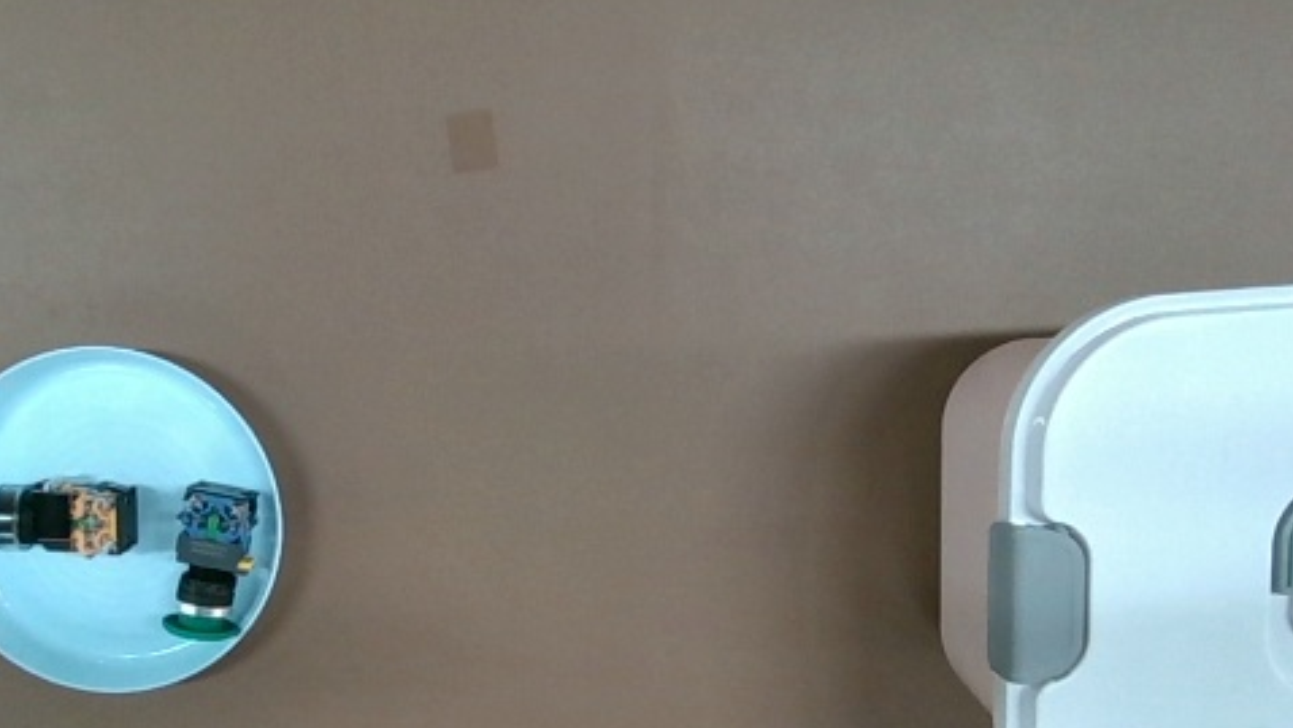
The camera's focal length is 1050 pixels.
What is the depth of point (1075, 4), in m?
0.529
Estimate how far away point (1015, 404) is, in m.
0.412
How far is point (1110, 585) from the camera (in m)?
0.414
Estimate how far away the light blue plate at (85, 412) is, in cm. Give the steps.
Actual span: about 18.3 cm
Opposite edges: (104, 347), (104, 691)
Apparent span = 691 - 347 = 344 px
Depth = focal length * actual span / apparent span = 1050 * 18.3 / 344 = 55.9 cm
